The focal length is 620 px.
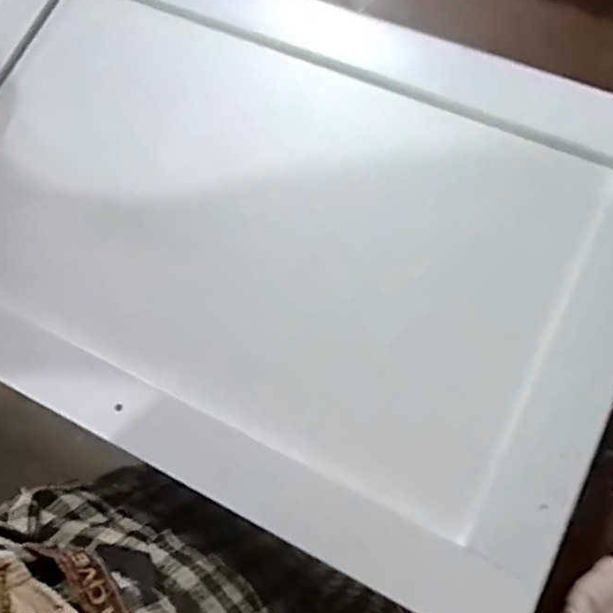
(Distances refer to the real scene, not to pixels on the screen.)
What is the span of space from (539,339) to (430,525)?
13.2 cm

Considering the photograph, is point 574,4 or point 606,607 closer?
point 606,607

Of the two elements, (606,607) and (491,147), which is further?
(491,147)

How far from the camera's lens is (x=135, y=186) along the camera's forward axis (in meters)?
0.465

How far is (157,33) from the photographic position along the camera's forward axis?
1.584 ft

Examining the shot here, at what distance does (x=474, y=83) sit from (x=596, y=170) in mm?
103

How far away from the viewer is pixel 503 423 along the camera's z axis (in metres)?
0.373

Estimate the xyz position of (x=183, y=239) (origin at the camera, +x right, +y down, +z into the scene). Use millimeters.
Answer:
(-89, -50, 452)

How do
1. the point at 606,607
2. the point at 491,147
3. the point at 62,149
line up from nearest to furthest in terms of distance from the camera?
1. the point at 606,607
2. the point at 491,147
3. the point at 62,149

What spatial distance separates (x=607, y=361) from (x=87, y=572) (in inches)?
11.93

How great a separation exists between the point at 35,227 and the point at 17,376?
110 millimetres

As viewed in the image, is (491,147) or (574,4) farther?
(574,4)

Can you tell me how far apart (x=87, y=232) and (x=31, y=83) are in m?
0.143

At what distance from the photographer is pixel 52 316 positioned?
0.430 m

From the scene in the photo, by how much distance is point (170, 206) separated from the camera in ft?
1.510

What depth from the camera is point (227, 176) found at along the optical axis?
46.0 cm

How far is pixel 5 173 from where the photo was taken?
47.0 cm

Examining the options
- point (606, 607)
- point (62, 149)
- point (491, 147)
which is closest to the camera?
point (606, 607)

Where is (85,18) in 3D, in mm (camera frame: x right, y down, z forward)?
(-179, -235, 500)

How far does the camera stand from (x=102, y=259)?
0.447m

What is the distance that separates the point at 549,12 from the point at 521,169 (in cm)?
18.0

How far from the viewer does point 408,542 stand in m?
0.363

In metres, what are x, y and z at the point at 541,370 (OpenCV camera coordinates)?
(0.145, 0.039, 0.376)
